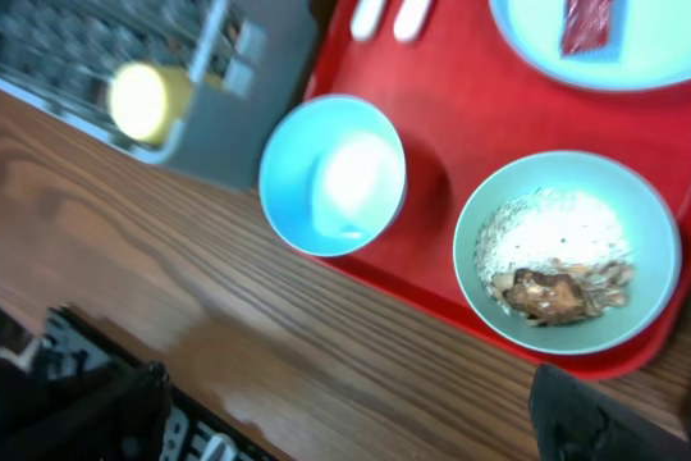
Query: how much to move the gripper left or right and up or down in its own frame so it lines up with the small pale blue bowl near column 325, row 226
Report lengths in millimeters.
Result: 22 to the left, 73 down
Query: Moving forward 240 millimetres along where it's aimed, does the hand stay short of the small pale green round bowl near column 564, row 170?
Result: no
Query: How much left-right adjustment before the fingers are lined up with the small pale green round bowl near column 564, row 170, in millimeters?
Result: 135 to the right
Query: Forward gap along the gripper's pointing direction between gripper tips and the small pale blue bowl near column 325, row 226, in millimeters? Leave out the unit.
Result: 251
